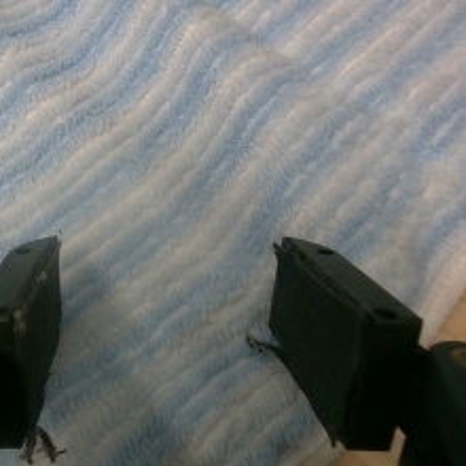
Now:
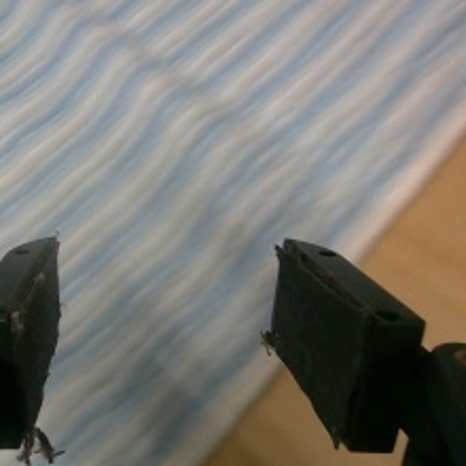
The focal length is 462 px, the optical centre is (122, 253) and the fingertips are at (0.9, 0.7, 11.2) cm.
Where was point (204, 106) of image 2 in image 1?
[261, 62]
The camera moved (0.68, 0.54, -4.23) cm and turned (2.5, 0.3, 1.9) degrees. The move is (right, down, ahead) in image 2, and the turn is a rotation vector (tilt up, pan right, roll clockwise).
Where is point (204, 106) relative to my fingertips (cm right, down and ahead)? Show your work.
Match in image 1: (261, 62)
Lens distortion: small
Without the rotation = (261, 62) rotated by (-2.5, -0.3, -1.9) degrees = (250, 81)
Disparity in x = 250 - 204 = 46 px
Pixels from centre = 250 - 122 = 128 px
Depth = (focal length · move right - pixels from centre · move ahead) / disparity = (462 · 0.68 - 128 · (-4.23)) / 46 = (314.16 - (-541.44)) / 46 = 855.6 / 46 = 18.6 cm
Right of the camera = (x - centre x) · depth / focal length = (204 - 122) · 18.6 / 462 = 3.3 cm
Down from the camera = (y - centre y) · depth / focal length = (106 - 253) · 18.6 / 462 = -5.9 cm
From the fingertips = (right, down, depth) - fingertips = (3.3, -5.9, 18.6) - (0.9, 0.7, 11.2) = (2.4, -6.6, 7.4) cm
If I closed now, would that point be between the fingertips? no
